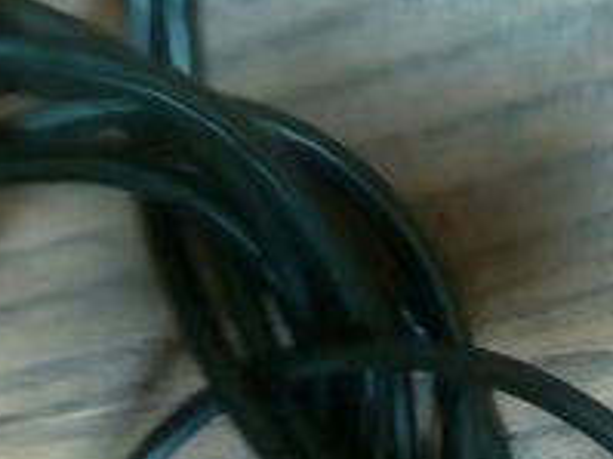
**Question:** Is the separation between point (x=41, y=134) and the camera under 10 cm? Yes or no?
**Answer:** no

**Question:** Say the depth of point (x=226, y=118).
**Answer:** about 12 cm

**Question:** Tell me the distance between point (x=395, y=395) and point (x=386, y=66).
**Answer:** about 4 cm

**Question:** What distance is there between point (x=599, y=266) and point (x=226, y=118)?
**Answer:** about 5 cm

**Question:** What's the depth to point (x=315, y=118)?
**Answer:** about 13 cm

